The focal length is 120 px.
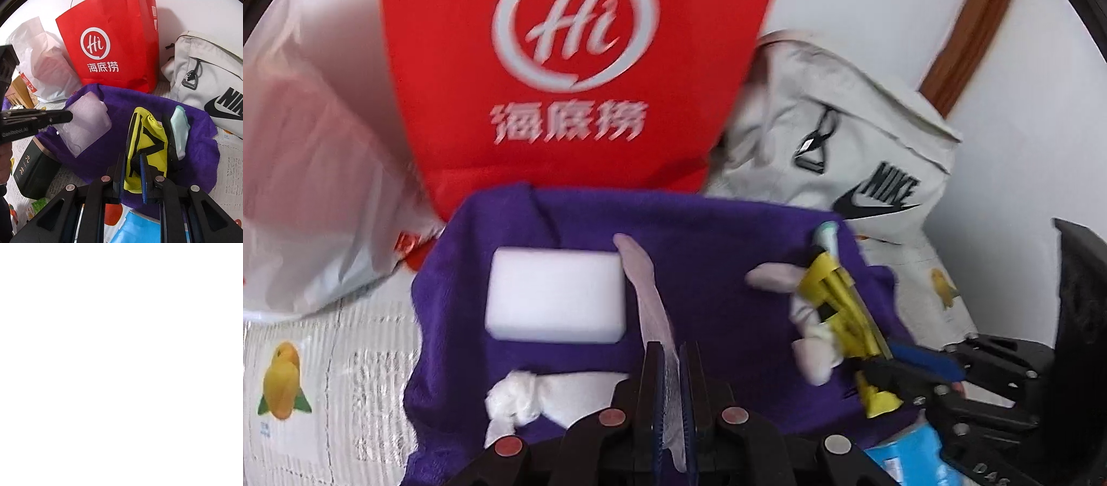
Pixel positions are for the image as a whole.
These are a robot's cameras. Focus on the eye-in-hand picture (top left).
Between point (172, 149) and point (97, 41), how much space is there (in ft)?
0.85

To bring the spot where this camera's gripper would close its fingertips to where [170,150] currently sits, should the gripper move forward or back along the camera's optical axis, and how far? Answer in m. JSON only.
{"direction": "forward", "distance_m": 0.028}

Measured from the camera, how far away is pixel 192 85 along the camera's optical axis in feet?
0.61

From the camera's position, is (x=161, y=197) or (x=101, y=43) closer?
(x=161, y=197)

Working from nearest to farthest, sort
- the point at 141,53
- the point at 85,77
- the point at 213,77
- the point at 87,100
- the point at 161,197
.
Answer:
1. the point at 161,197
2. the point at 213,77
3. the point at 141,53
4. the point at 87,100
5. the point at 85,77

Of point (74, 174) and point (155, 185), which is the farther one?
point (74, 174)

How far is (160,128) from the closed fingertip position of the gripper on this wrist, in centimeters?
5.7

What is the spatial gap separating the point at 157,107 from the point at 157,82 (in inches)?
4.76

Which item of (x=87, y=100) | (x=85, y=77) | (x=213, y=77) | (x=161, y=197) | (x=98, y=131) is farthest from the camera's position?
(x=85, y=77)

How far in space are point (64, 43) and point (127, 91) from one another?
234 mm

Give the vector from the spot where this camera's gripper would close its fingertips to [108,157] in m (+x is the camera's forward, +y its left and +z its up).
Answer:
(0.082, 0.039, -0.024)

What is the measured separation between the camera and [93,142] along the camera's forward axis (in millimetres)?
236

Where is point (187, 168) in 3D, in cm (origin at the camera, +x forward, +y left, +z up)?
(15.1, -10.4, -7.5)

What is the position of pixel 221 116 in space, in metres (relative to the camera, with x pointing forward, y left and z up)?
(0.165, -0.196, 0.013)

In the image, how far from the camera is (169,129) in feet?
0.54

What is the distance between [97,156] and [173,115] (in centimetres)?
15.7

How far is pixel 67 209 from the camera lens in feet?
0.15

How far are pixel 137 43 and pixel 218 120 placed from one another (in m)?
0.23

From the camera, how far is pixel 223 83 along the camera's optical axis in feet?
0.45

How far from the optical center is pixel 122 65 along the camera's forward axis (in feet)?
0.76

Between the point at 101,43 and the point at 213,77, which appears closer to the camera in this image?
the point at 213,77

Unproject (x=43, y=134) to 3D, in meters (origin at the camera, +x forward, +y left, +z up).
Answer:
(0.234, 0.193, -0.029)

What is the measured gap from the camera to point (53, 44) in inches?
11.10

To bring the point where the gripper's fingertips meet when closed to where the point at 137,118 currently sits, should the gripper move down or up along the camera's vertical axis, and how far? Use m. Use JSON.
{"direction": "up", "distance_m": 0.046}

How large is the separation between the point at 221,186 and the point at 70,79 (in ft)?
1.60

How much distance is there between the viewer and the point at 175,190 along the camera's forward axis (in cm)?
5.8

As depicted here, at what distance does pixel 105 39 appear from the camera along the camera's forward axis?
196 millimetres
